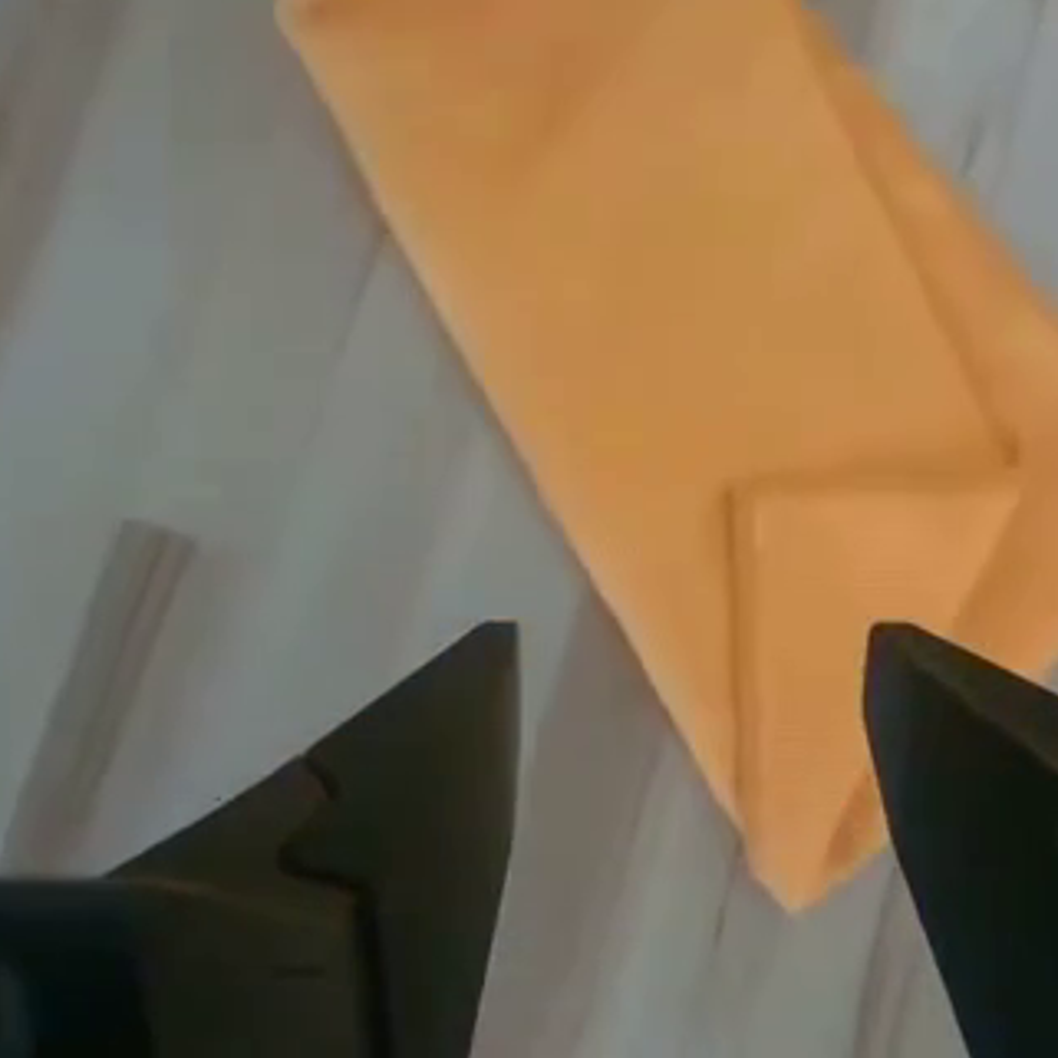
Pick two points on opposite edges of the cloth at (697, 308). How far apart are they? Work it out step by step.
Real size: about 15.6 cm
Endpoints: (502, 419), (932, 176)
Size in pixels = sqrt((932 - 502)^2 + (419 - 176)^2) = 494 px
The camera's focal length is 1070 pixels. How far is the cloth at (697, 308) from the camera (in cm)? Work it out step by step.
Distance = focal length * real size / size in pixels = 1070 * 15.6 / 494 = 33.8 cm
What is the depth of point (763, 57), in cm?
33.1
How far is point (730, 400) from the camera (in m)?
0.32
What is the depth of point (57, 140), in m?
0.32
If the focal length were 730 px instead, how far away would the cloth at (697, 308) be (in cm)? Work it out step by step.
Distance = focal length * real size / size in pixels = 730 * 15.6 / 494 = 23.1 cm
